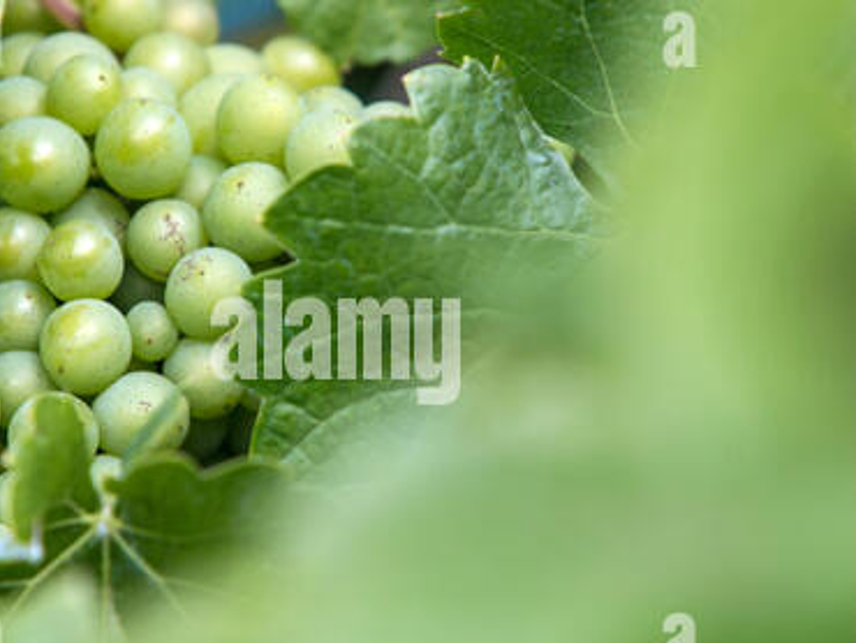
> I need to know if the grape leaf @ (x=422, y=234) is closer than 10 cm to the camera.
No
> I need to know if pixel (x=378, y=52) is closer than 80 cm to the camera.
Yes
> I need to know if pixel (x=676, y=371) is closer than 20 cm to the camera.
Yes
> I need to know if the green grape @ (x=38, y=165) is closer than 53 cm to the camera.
Yes
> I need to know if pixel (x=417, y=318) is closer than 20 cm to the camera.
No
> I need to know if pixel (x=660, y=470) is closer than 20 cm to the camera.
Yes
